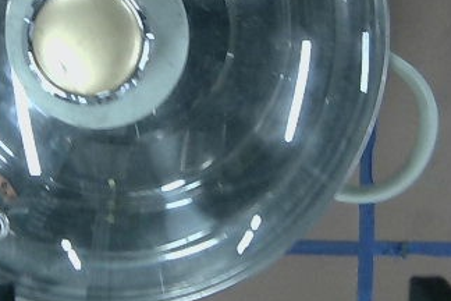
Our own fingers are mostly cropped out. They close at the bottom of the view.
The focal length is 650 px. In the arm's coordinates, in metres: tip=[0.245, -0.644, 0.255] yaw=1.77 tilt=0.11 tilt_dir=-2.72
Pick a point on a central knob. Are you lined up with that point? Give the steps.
Central knob: at (88, 35)
Going straight down, the gripper lands at: (190, 145)
Offset right in the image ≈ -0.037 m
Offset up in the image ≈ 0.067 m
Image right, in the arm's axes = (cos(yaw), sin(yaw)) = (cos(1.77), sin(1.77)) = (-0.198, 0.980)
Image up, in the arm's axes = (-sin(yaw), cos(yaw)) = (-0.980, -0.198)
Move = offset right × image right + offset up × image up = -0.037 × (-0.198, 0.980) + 0.067 × (-0.980, -0.198) = (-0.058, -0.050) m
Goal = tip + move = (0.245, -0.644) + (-0.058, -0.050) = (0.187, -0.694) m
Length of the move = √((-0.058)² + (-0.050)²) = 0.077 m
Lined up (within 0.02 m)? 0.077 ≥ 0.02, so no
